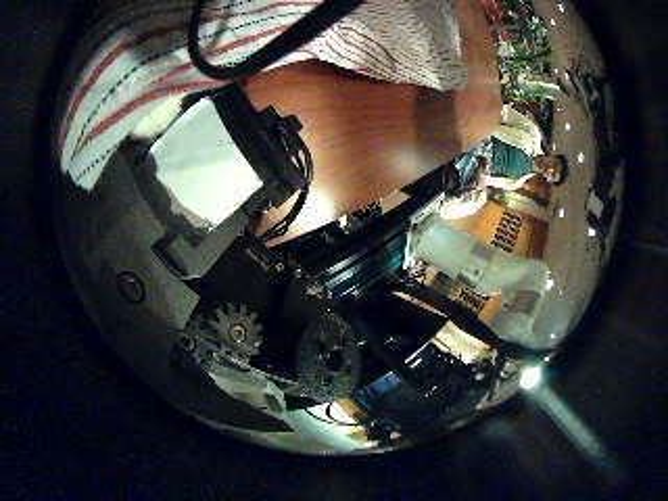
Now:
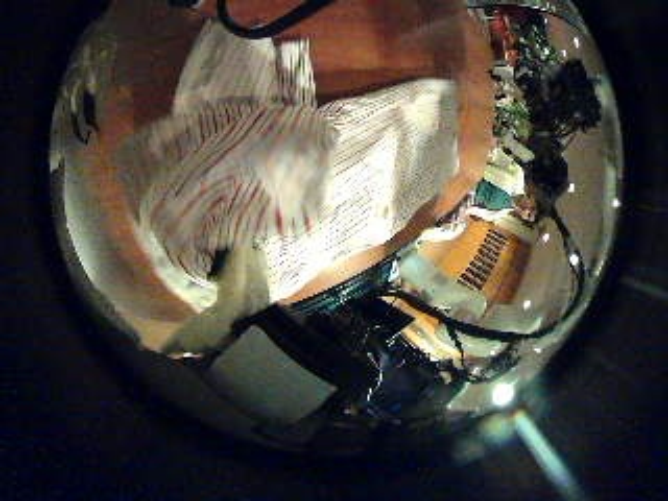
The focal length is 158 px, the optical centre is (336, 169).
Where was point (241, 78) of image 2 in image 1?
out of view
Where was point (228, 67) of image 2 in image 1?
out of view
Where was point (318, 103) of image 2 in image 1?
out of view
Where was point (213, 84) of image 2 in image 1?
out of view
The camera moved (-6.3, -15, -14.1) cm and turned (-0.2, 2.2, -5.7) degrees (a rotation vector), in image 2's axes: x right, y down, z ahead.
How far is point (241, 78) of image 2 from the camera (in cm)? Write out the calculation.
In image 1: out of view, so can't triangulate
Estimated depth ≈ 9.7 cm
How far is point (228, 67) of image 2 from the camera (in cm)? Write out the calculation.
In image 1: out of view, so can't triangulate
Estimated depth ≈ 8.9 cm
